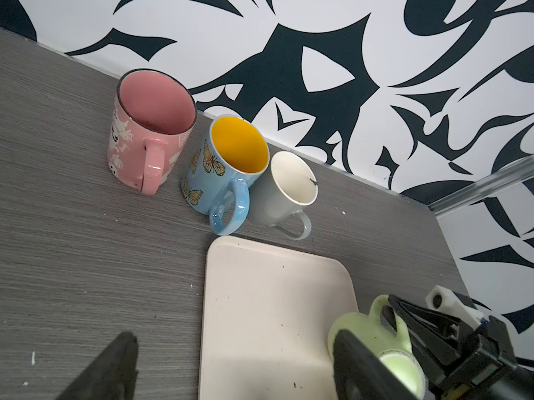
(1) how far left-right is the green mug at (x=371, y=331) relative to the hand
[centimeters]
Solution: 16.9 to the right
(2) how far is the green mug at (x=371, y=331) in front of gripper along the direction its pointing
[centimeters] Leave out the unit.
Solution: 15.0
